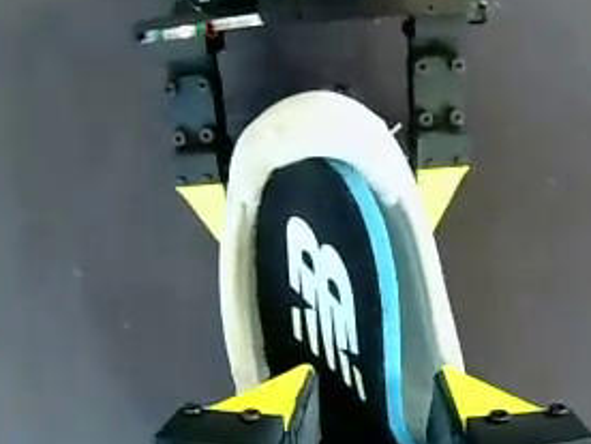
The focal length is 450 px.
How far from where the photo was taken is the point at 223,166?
0.581ft

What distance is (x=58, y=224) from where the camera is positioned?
23.9cm

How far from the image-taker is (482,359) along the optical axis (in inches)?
8.73

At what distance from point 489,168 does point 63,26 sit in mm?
269

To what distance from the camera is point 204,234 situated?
23.2cm

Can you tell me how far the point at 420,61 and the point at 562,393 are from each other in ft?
0.675

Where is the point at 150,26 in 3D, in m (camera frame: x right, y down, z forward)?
(-0.060, -0.075, 0.161)

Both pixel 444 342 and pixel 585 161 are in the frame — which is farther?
pixel 585 161

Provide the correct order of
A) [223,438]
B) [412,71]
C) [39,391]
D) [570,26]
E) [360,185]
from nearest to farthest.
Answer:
[223,438], [360,185], [412,71], [570,26], [39,391]

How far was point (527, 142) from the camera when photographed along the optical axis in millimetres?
219

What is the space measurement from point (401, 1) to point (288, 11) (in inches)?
1.53

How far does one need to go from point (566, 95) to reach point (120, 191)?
0.256m

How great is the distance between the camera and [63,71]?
23.9cm

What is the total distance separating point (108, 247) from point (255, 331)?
0.129 meters

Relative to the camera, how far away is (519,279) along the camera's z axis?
22.0 cm

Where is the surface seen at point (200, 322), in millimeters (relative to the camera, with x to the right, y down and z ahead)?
(-51, 53, 232)

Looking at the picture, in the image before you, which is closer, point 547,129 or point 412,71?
point 412,71

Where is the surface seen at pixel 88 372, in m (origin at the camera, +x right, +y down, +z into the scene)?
(-0.125, 0.088, 0.238)

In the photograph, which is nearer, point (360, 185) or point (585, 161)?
point (360, 185)

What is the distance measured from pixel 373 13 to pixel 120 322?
201 mm

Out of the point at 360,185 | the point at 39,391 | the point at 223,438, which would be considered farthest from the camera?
the point at 39,391

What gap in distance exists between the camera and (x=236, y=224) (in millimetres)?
144

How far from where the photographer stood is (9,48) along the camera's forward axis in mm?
242
